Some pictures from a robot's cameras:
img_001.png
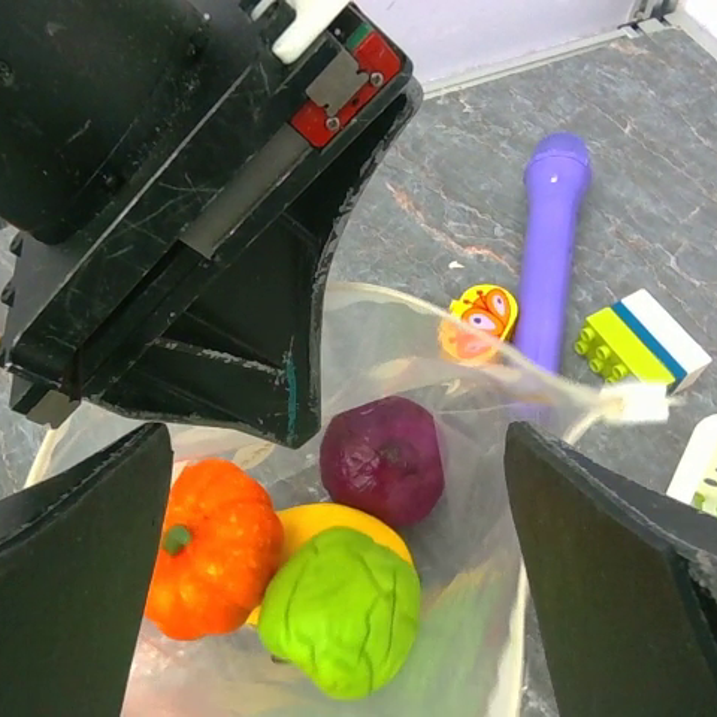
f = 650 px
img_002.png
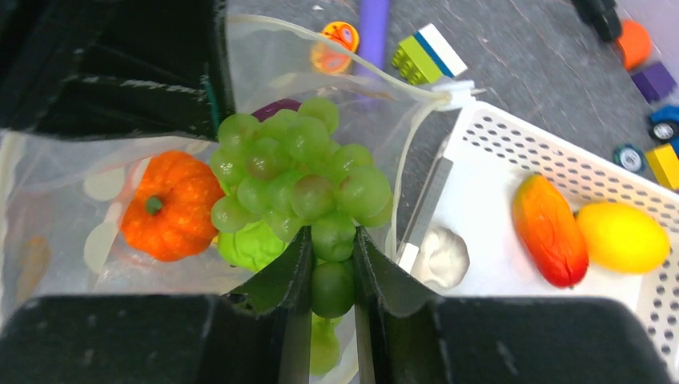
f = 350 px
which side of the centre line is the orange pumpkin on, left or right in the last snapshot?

left

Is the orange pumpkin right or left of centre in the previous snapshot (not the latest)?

left

